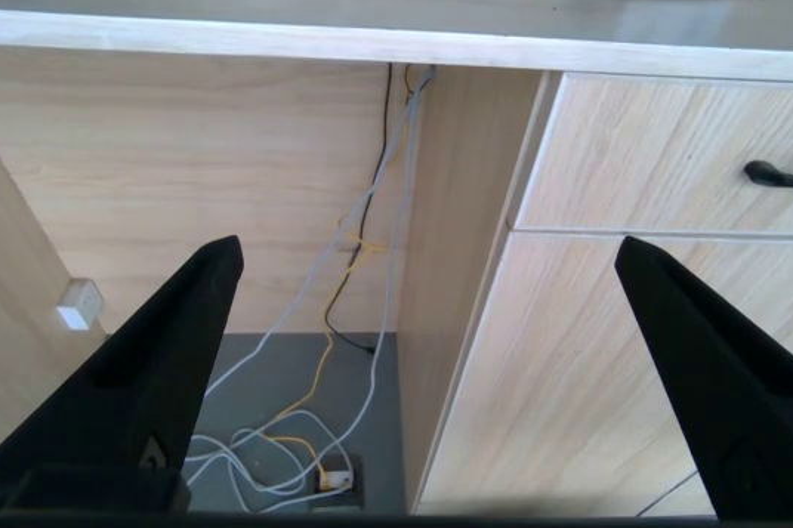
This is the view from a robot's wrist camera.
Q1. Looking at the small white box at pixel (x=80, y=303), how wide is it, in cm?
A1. I'd estimate 8.6 centimeters.

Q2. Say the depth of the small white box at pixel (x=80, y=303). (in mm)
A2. The small white box at pixel (x=80, y=303) sits about 1085 millimeters away.

